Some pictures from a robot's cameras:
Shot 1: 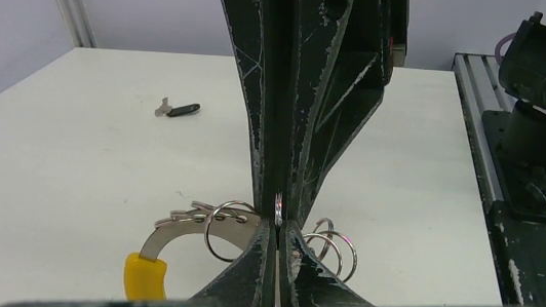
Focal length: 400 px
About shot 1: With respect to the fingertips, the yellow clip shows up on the left side of the frame.
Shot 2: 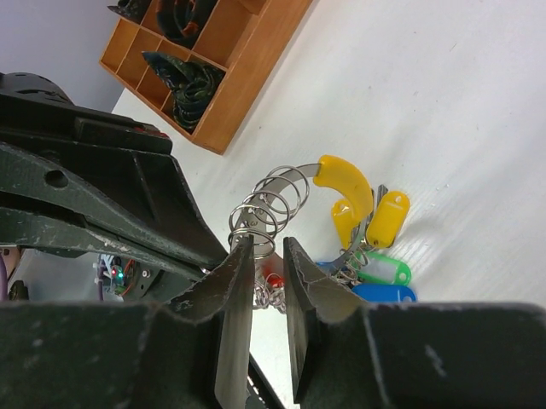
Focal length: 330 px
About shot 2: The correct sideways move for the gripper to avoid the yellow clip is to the left.
